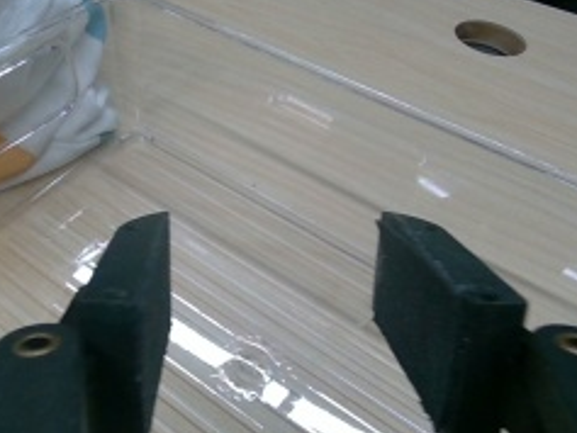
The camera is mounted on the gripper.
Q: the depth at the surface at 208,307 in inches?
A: The surface at 208,307 sits about 8.3 inches away.
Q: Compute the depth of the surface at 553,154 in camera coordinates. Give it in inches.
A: Around 12.2 inches.
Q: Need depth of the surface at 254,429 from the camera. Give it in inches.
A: Close to 7.1 inches.
